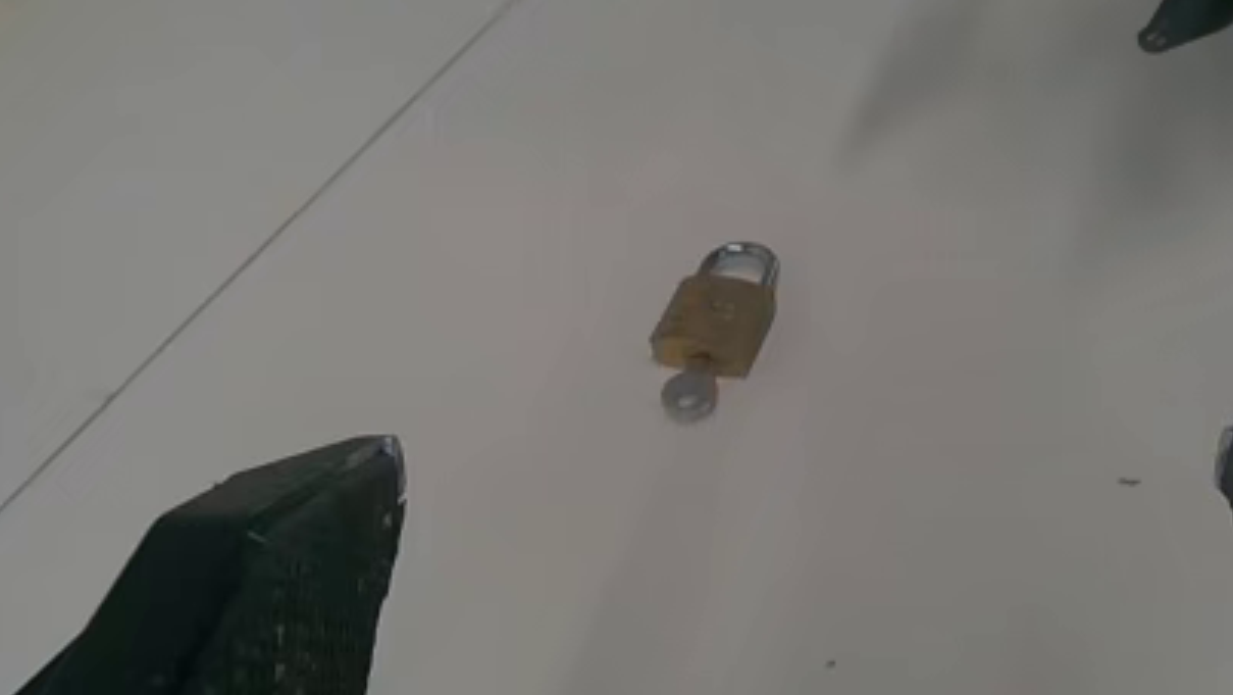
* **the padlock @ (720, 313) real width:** 24 millimetres.
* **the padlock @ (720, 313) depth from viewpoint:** 276 millimetres.
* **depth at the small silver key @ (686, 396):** 268 millimetres.
